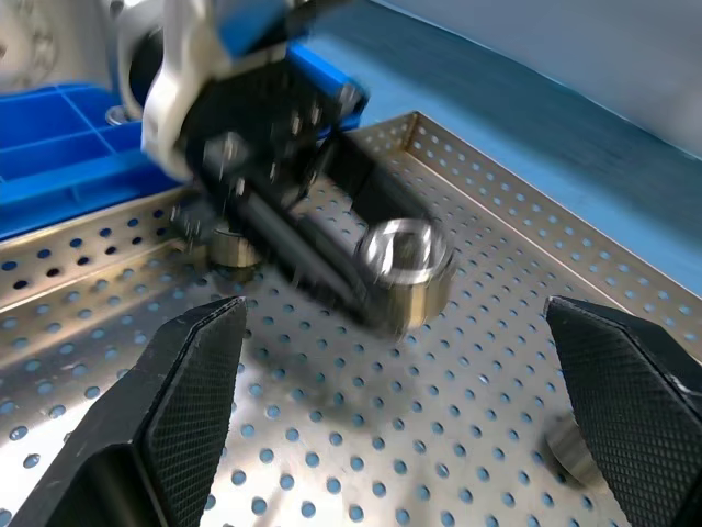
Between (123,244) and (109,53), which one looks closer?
(109,53)

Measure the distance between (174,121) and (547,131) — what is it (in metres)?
0.450

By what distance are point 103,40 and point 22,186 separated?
8.4cm

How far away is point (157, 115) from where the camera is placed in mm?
142

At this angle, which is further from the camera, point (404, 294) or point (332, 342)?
point (332, 342)

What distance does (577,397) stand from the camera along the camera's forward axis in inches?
3.48

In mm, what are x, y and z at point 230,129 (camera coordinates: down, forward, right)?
(-49, 149, -41)

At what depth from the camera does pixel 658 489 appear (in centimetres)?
6.5

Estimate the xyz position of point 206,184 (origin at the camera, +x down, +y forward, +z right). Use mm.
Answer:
(-30, 153, -51)

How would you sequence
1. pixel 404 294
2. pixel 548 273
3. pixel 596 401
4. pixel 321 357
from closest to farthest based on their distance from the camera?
pixel 596 401, pixel 404 294, pixel 321 357, pixel 548 273

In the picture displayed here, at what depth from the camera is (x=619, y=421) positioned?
2.91 inches

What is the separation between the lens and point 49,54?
160 mm

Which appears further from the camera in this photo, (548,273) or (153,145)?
(548,273)

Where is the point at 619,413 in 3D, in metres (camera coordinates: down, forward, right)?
(0.025, 0.074, 0.048)

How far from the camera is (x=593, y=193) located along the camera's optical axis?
0.412 meters

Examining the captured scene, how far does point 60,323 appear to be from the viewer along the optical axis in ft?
0.710

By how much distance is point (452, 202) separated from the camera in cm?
36.4

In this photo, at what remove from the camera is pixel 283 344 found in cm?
23.8

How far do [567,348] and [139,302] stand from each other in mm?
216

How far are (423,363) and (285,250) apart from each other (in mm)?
138

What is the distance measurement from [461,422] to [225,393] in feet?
0.572

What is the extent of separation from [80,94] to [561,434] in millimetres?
368

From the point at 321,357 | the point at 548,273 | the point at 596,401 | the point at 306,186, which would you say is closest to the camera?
the point at 596,401
